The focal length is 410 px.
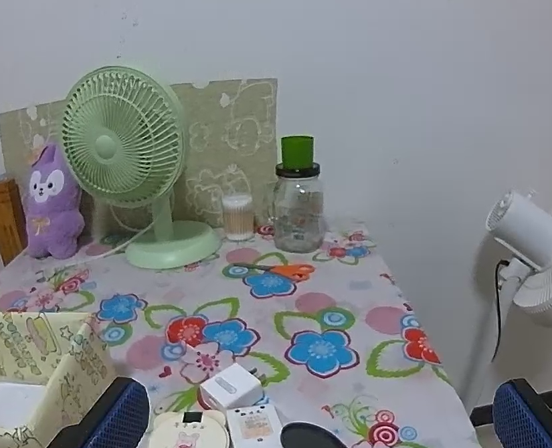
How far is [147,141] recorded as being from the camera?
0.538 meters

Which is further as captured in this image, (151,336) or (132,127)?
(132,127)

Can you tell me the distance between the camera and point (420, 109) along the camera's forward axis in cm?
74.6

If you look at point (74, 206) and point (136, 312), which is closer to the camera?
point (136, 312)

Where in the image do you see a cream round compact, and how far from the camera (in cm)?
[188, 440], 31.6 cm

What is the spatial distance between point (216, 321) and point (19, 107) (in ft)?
2.068

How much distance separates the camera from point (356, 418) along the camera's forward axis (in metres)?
0.341

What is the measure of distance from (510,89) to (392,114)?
0.888 ft

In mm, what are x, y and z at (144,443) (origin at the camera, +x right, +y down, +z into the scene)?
(-123, 193, 320)

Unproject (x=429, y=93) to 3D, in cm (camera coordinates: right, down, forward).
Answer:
(28.9, -25.8, 73.4)

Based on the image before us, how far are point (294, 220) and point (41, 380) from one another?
0.448m

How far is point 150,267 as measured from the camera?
0.655 meters

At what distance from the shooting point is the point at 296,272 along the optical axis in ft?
2.031

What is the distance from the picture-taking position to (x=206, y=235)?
71.5 centimetres

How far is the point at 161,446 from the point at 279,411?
0.115 m

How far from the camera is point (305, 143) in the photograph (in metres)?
0.632

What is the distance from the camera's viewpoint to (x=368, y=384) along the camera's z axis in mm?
382

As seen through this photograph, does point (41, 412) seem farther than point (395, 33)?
No
